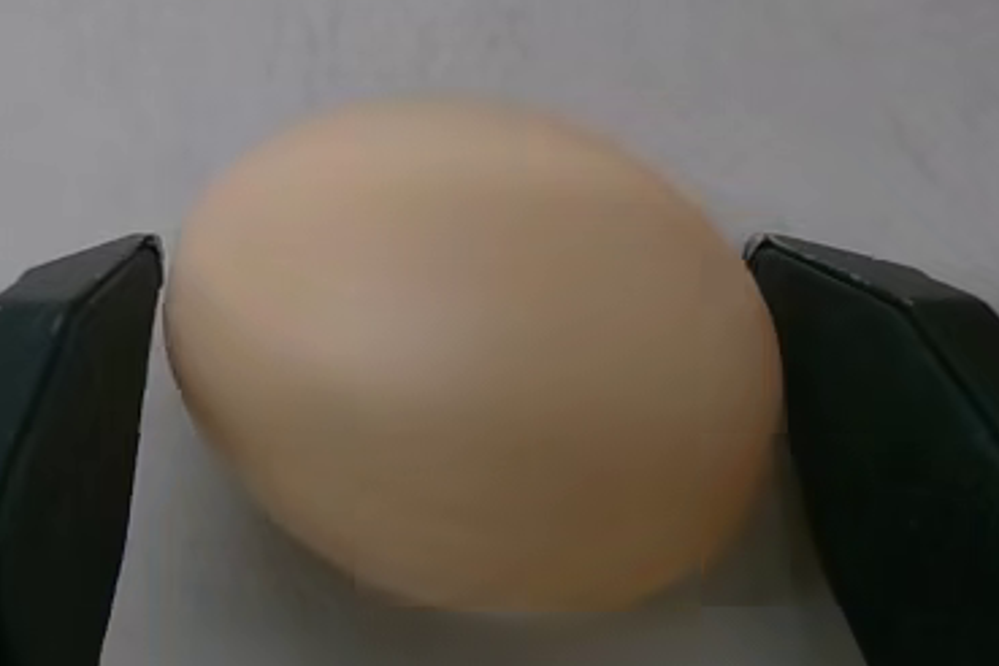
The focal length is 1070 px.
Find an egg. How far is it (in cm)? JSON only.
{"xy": [472, 350], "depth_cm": 7.7}
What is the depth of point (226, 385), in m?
0.084
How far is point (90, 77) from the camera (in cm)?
13.5
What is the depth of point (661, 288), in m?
0.080
